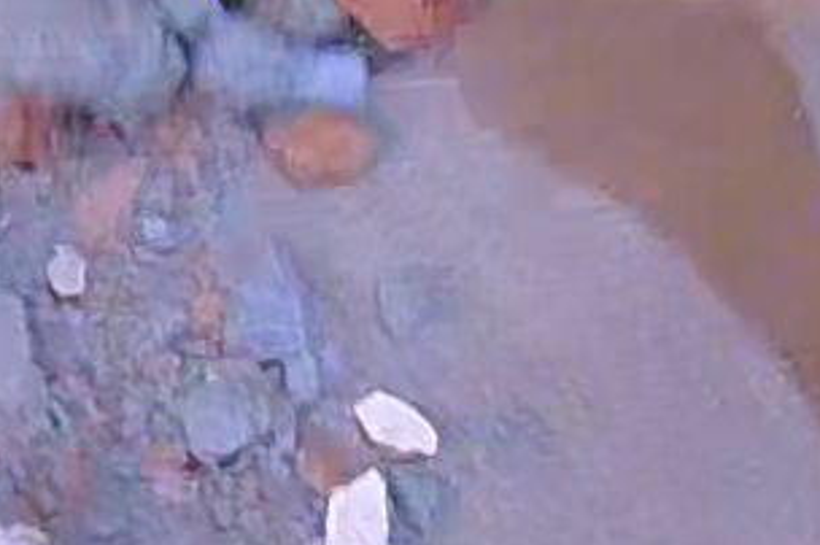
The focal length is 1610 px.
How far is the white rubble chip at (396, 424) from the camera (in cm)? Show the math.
Edge pixels: (355, 403), (438, 452)
Real span ~ 3.1 cm
Span in the image = sqrt((438 - 355)**2 + (452 - 403)**2) = 96 px
Distance = focal length * real span / span in the image = 1610 * 3.1 / 96 = 52.0 cm
